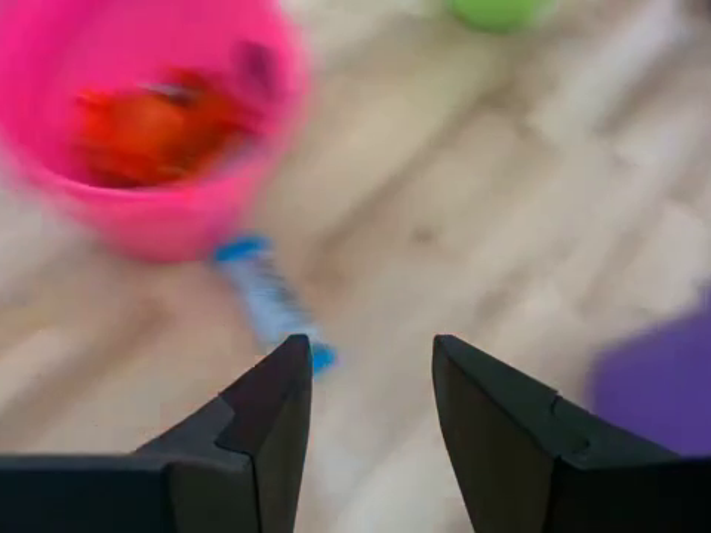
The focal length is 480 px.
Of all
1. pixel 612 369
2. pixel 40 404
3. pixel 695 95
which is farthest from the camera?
pixel 695 95

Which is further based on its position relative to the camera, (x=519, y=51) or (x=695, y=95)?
(x=695, y=95)

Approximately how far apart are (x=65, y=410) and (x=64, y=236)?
10.3cm

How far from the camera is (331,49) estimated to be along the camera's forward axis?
38.2 centimetres

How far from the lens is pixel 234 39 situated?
0.848 ft

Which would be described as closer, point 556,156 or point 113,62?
point 113,62

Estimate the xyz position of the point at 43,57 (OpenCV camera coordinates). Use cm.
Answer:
(-16.2, -10.9, 24.0)

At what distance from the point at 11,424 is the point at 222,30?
0.781 ft

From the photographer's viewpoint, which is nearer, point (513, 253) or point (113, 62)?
point (113, 62)

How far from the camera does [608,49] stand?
47.0 cm

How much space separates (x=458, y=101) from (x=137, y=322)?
0.973 ft

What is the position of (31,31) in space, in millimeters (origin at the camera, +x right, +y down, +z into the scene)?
(-160, -116, 227)

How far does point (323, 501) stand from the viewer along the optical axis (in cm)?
26.6

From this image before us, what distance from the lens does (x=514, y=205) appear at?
374mm

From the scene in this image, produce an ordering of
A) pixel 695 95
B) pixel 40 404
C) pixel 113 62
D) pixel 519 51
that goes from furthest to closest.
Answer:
pixel 695 95 > pixel 519 51 > pixel 113 62 > pixel 40 404

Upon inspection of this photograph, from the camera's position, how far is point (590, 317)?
35.5 cm

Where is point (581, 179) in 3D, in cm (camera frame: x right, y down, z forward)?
(18.4, -7.1, 40.1)

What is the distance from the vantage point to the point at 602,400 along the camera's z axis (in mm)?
317

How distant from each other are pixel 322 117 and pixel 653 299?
28.7 centimetres

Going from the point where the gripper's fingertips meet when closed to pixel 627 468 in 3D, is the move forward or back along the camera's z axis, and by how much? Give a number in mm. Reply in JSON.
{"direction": "back", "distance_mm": 61}

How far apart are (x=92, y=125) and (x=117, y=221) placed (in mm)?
88

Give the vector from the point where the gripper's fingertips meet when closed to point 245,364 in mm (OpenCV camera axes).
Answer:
(-70, 38, 171)

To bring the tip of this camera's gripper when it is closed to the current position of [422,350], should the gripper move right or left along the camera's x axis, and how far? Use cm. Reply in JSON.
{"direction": "right", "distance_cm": 3.9}

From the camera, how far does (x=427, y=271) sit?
33.4cm

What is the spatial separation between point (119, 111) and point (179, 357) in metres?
0.14

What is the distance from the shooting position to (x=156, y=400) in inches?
10.28

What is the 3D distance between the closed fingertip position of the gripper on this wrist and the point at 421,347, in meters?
0.21
